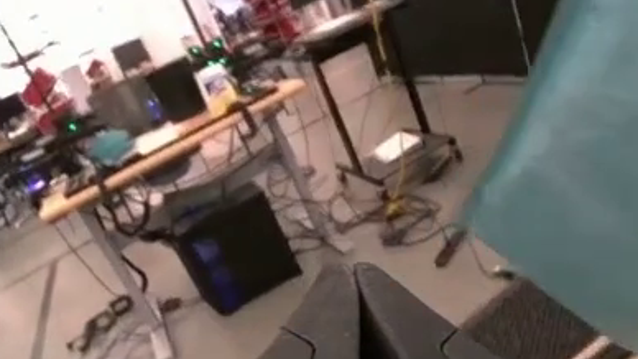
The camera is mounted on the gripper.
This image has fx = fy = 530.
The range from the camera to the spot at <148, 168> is 2.22 m.
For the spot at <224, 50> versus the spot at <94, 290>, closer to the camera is the spot at <224, 50>.
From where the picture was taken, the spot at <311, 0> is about 2.71 m away.
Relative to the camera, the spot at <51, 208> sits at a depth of 2.09 m.
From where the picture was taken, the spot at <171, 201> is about 2.58 m away.
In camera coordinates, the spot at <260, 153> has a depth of 2.66 m.
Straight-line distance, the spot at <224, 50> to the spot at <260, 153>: 0.53 m.
